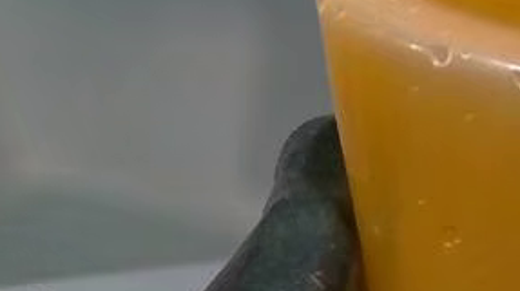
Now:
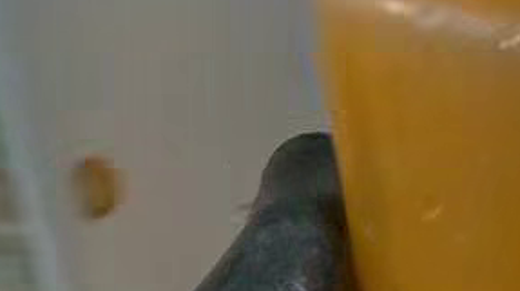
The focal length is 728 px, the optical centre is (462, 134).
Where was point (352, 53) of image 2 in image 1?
moved
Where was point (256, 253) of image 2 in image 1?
on the gripper
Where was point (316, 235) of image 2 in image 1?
on the gripper
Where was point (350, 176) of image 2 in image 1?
moved
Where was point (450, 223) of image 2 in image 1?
moved
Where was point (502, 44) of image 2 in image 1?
moved
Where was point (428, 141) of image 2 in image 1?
moved
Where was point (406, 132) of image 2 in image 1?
moved
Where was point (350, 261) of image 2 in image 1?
on the gripper
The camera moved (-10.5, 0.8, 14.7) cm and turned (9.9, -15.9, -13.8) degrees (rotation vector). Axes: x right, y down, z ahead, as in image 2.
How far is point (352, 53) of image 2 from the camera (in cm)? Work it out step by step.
Match in image 1: it moved, so can't triangulate
Estimated depth ≈ 6.2 cm
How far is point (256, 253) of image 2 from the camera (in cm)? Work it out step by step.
Match in image 1: it moves with the camera, so can't triangulate
Estimated depth ≈ 6.3 cm
